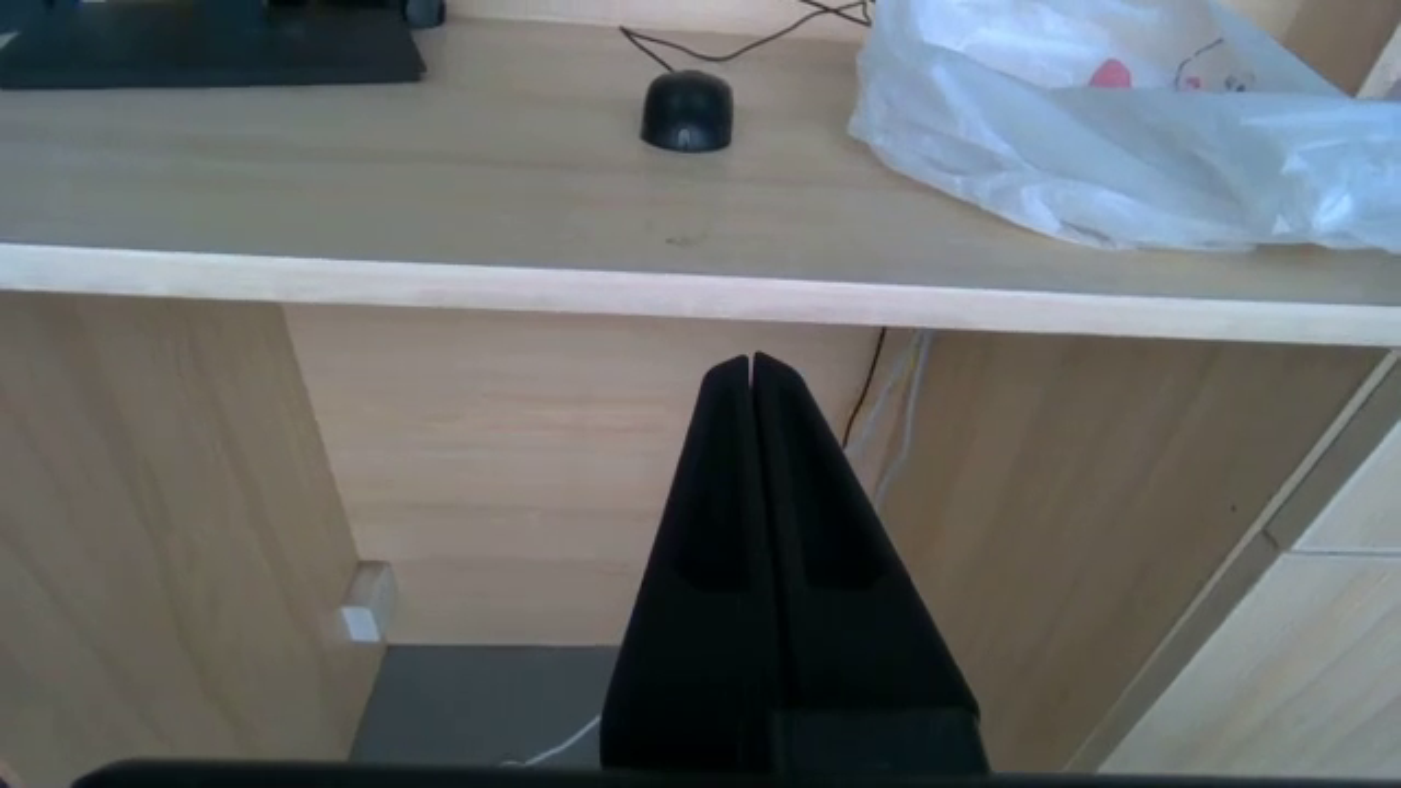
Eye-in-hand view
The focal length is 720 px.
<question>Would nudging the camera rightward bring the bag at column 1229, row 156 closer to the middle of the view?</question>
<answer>yes</answer>
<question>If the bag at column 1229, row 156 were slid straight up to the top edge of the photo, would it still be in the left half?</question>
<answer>no</answer>
